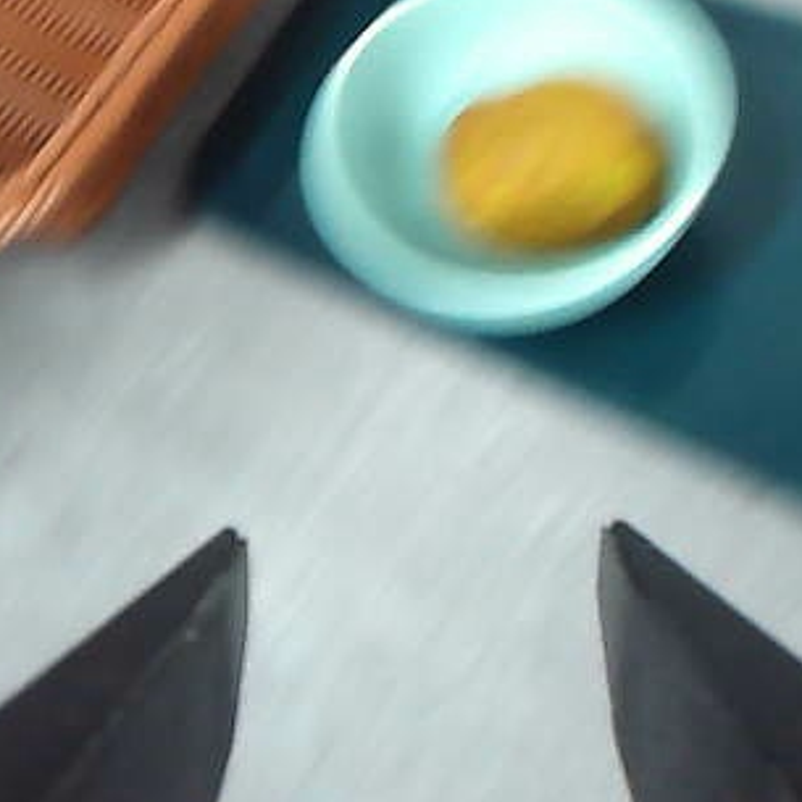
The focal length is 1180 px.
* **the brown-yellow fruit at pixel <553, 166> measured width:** 6.9 centimetres
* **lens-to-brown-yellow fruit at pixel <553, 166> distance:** 34.8 centimetres
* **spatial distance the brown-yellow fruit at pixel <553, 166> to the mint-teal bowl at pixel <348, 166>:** 6.4 centimetres
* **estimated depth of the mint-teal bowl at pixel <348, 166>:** 36.6 centimetres
